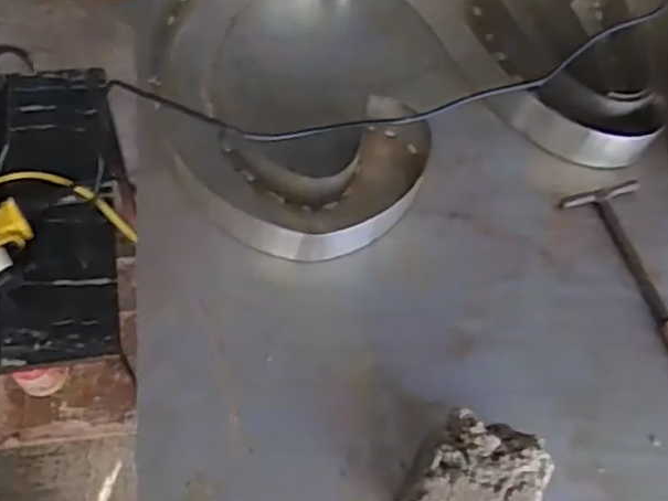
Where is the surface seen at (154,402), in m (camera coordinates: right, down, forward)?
(-0.147, 0.123, 0.590)

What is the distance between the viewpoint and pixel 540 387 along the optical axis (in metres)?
0.65

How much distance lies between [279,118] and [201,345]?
0.804 feet

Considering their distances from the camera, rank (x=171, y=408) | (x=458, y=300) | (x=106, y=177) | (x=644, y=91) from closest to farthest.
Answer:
(x=171, y=408)
(x=458, y=300)
(x=644, y=91)
(x=106, y=177)

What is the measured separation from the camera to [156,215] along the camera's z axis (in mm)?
658

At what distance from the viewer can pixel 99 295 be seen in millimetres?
808

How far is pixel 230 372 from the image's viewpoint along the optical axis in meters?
0.61

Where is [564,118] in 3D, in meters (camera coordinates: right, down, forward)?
(0.237, -0.138, 0.776)

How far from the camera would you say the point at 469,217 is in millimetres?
711

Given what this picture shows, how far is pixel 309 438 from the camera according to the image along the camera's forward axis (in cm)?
59.7

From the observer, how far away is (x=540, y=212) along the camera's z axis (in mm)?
730

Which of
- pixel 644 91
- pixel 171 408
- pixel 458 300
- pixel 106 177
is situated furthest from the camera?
pixel 106 177

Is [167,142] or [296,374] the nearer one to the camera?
[296,374]

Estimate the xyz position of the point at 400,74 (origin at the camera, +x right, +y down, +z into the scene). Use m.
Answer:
(0.070, -0.191, 0.795)

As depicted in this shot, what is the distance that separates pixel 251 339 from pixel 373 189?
198 mm

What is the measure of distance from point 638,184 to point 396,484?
0.39 meters

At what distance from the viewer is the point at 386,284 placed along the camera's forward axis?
26.28 inches

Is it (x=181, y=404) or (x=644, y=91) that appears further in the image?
(x=644, y=91)

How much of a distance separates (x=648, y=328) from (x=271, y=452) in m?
0.36

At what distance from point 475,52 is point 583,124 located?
138 millimetres

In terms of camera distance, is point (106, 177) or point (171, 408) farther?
point (106, 177)

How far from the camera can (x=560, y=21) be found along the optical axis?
0.85 m

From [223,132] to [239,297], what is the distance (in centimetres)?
17.4
